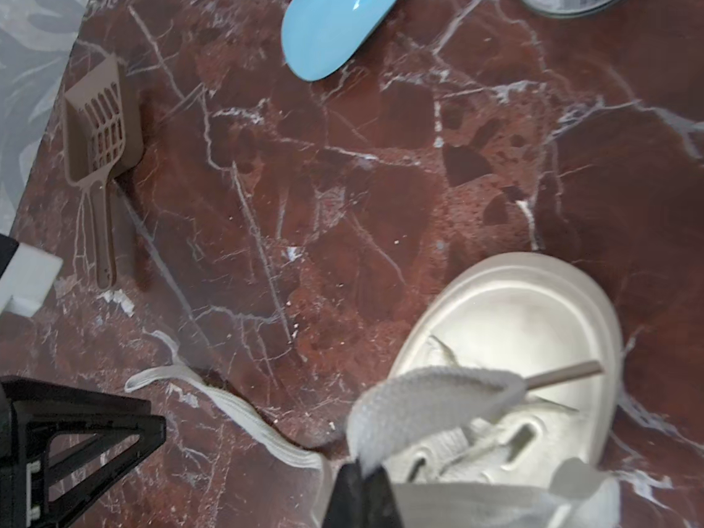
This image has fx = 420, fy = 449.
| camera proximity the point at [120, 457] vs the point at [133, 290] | the point at [120, 457] |
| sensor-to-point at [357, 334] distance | 27 cm |
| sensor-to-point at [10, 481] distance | 19 cm |
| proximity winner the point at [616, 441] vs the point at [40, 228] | the point at [616, 441] |
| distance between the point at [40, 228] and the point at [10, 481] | 34 cm |
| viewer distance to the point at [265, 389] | 30 cm |
